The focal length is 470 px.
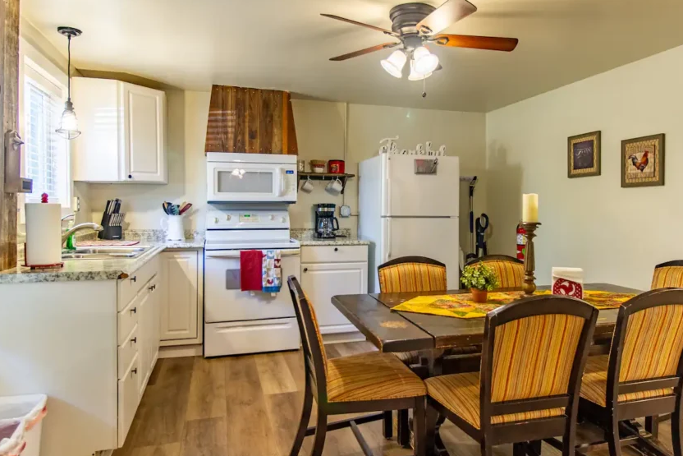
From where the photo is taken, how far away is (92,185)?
4100mm

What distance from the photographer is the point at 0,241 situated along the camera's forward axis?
216 centimetres

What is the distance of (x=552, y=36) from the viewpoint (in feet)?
8.89

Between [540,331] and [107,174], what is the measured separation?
337 cm

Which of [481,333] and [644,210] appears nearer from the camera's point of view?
[481,333]

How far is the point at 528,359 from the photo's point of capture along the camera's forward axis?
63.1 inches

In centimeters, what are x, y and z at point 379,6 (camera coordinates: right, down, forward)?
(20, -113, 236)

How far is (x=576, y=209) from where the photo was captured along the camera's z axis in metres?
3.69

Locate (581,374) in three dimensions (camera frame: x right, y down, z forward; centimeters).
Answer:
(89, 54, 169)

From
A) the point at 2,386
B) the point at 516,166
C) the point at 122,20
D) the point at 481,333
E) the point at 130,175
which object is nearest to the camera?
the point at 481,333

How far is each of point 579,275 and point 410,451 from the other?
120 centimetres

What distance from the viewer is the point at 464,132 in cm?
491

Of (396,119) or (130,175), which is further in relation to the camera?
(396,119)

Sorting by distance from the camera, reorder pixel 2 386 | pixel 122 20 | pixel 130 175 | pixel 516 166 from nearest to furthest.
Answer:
pixel 2 386
pixel 122 20
pixel 130 175
pixel 516 166

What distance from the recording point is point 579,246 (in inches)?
144

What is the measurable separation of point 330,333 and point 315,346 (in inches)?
91.5

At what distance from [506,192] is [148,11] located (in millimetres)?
3511

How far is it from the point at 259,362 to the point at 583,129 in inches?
124

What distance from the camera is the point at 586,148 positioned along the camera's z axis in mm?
3562

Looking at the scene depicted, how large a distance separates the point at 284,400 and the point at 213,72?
96.3 inches

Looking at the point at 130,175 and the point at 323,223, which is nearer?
the point at 130,175

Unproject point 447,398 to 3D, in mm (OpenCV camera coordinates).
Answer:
(422, 671, 1831)

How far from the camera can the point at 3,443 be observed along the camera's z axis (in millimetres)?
1670
